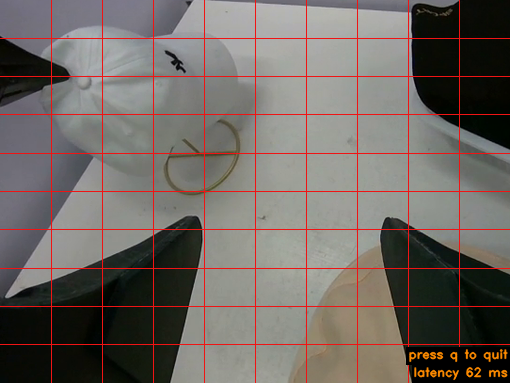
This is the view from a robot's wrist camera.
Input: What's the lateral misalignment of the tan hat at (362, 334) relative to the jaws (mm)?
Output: 44 mm right.
